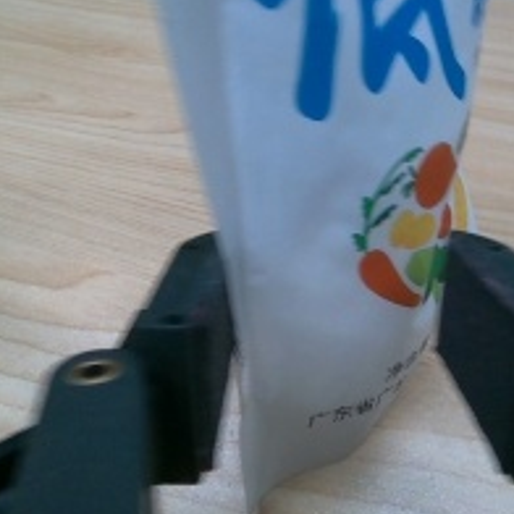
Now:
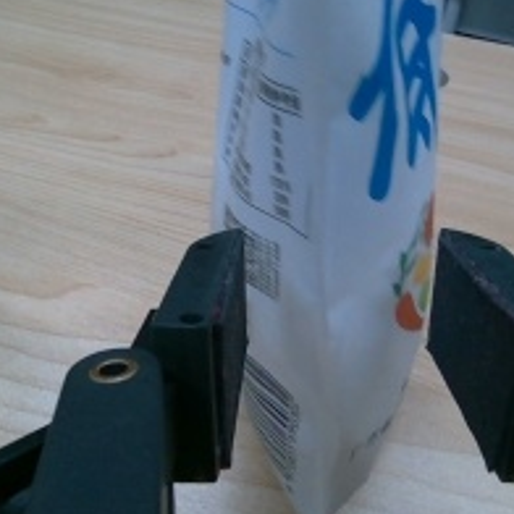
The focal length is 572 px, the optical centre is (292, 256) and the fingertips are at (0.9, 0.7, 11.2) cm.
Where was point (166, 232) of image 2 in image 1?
[186, 211]
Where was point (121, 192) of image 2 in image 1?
[137, 171]
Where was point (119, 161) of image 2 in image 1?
[133, 138]
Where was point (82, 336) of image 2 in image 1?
[100, 329]
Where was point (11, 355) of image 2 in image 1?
[24, 351]
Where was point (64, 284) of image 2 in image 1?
[78, 272]
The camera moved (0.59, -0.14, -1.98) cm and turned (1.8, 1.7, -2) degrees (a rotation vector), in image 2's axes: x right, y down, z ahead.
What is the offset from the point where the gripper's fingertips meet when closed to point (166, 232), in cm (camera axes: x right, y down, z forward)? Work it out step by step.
Same point in image 1: (186, 211)
Lens distortion: small
Without the rotation = (186, 211) rotated by (-1.8, -1.7, 2) degrees = (170, 225)
Shift in y = 225 − 232 = -7 px, too small to triangulate
Depth by eye ≈ 24.0 cm
Right of the camera = (x − centre x) × depth / focal length = (166 − 292) × 24.0 / 572 = -5.3 cm
Down from the camera = (y − centre y) × depth / focal length = (232 − 256) × 24.0 / 572 = -1.0 cm
Offset = (right, down, depth) − fingertips = (-5.3, -1.0, 24.0) − (0.9, 0.7, 11.2) = (-6.2, -1.7, 12.8) cm
Between the fingers? no
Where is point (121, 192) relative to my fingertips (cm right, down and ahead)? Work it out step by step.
Same point in image 1: (137, 171)
Lens distortion: small
Without the rotation = (137, 171) rotated by (-1.8, -1.7, 2) degrees = (122, 183)
Shift in y = 183 − 192 = -9 px, too small to triangulate
Depth by eye ≈ 25.9 cm
Right of the camera = (x − centre x) × depth / focal length = (121 − 292) × 25.9 / 572 = -7.7 cm
Down from the camera = (y − centre y) × depth / focal length = (192 − 256) × 25.9 / 572 = -2.9 cm
Offset = (right, down, depth) − fingertips = (-7.7, -2.9, 25.9) − (0.9, 0.7, 11.2) = (-8.6, -3.6, 14.7) cm
Between the fingers? no
